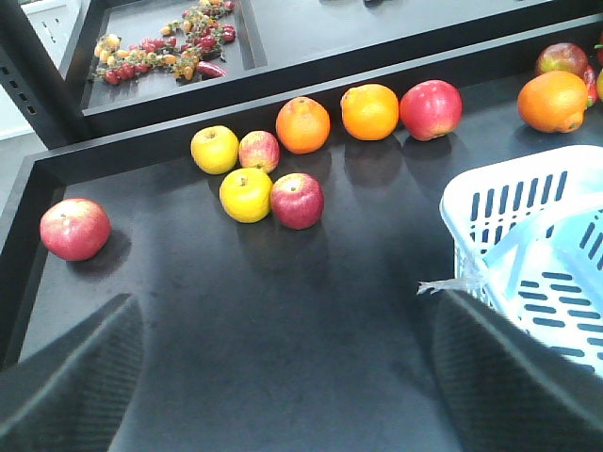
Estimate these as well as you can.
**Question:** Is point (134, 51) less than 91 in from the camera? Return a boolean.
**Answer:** True

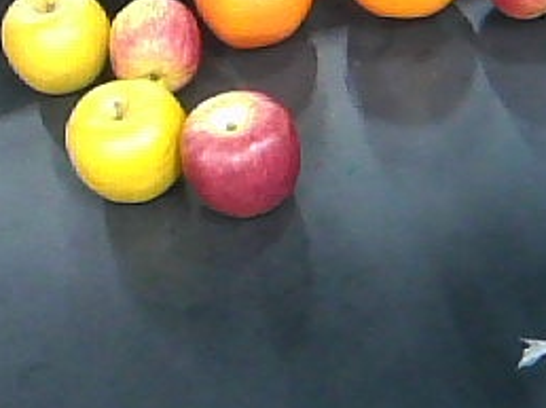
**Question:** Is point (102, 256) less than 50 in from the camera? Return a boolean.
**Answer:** True

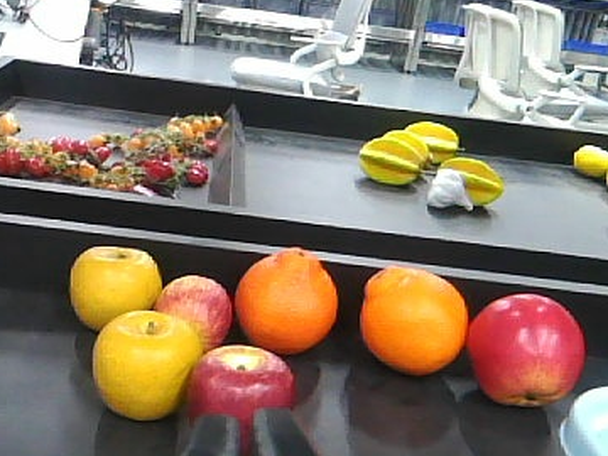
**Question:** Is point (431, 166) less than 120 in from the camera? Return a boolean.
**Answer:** True

